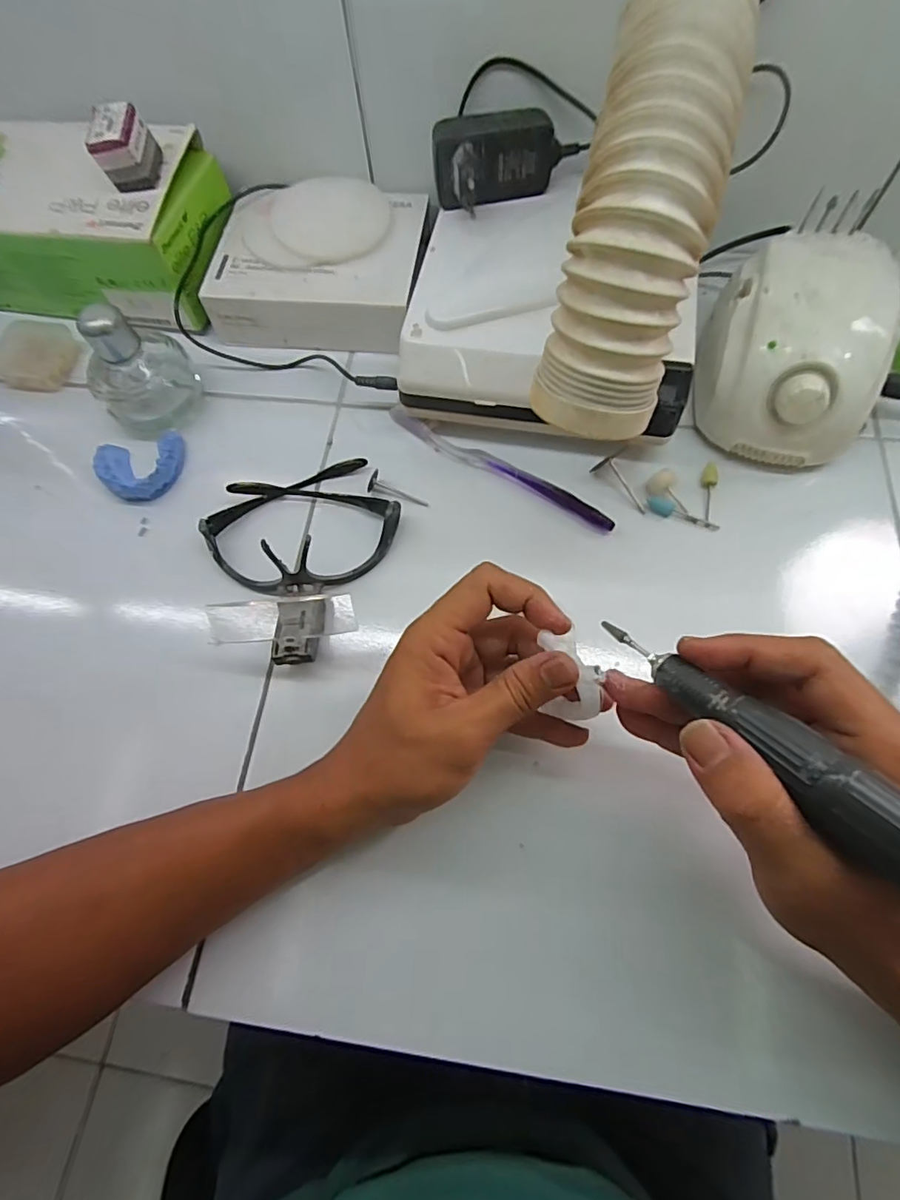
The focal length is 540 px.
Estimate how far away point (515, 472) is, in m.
0.380
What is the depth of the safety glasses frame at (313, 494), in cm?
36.6
